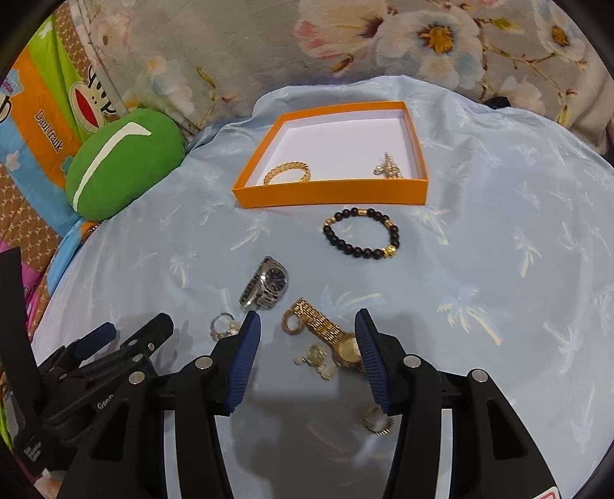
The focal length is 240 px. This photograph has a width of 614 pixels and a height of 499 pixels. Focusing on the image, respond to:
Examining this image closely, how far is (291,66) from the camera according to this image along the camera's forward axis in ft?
1.17

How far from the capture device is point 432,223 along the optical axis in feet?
0.62

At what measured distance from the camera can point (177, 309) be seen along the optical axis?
191 mm

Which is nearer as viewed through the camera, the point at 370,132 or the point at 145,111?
the point at 370,132

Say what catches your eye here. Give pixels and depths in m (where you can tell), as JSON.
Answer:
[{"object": "gold watch", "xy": [326, 332], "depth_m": 0.147}, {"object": "silver watch", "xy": [265, 286], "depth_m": 0.174}, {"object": "orange box", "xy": [329, 194], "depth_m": 0.225}, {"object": "gold bracelet", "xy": [288, 172]}, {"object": "black bead bracelet", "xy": [360, 232]}]

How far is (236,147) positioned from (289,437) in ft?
1.46

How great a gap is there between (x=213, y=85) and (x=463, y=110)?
1.637ft

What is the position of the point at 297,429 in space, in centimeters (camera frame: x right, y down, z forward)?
(-0.6, 9.9, 11.2)

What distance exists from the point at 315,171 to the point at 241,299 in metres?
0.18

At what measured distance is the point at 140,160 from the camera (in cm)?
40.7

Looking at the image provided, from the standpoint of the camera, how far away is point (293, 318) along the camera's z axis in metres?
0.16

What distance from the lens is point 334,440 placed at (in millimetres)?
104

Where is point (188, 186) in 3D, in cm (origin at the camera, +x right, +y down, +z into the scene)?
(-20.5, -12.2, 35.7)

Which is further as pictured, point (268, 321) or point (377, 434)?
point (268, 321)

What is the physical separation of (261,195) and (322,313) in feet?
0.49

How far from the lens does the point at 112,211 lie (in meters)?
0.40

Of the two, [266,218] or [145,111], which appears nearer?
[266,218]

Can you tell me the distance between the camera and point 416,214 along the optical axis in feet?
0.66
